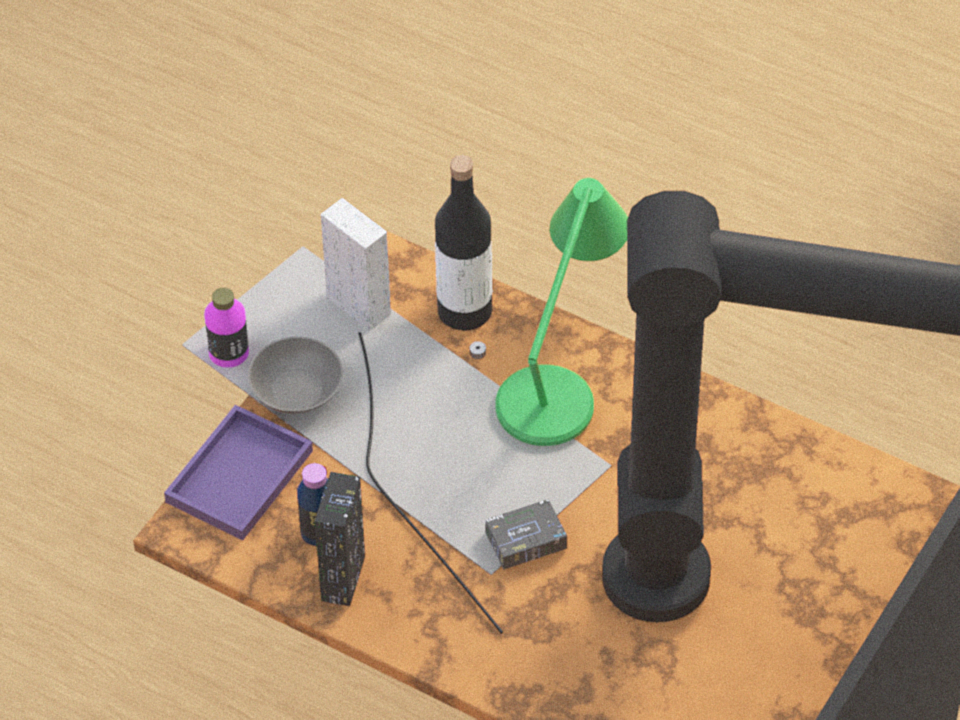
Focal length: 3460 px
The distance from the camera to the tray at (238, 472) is 4.59 m.
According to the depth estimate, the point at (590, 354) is 4.71 m from the camera.
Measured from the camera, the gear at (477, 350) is 4.70 m away.
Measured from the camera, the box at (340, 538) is 4.34 m away.
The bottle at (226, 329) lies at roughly 4.64 m from the camera.
